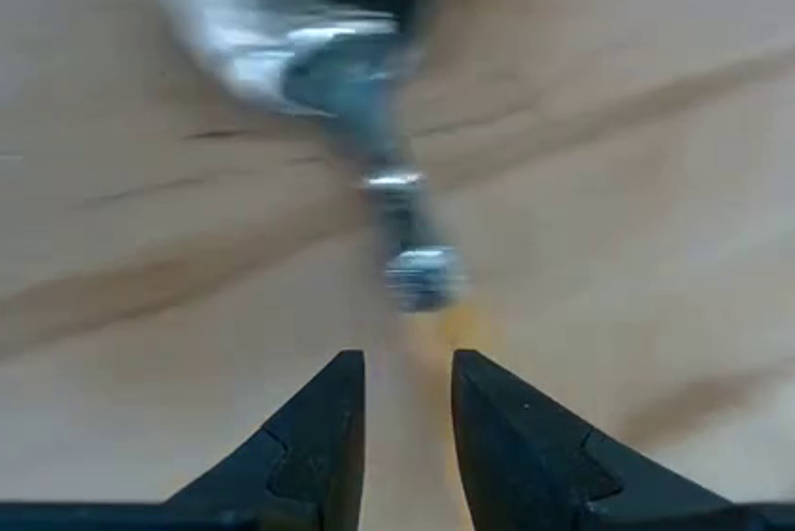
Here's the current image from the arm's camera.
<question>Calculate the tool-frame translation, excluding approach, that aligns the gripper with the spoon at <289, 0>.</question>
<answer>It's 2.1 cm to the left and 6.3 cm up.</answer>
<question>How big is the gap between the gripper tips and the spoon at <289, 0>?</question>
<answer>I estimate 6.7 cm.</answer>
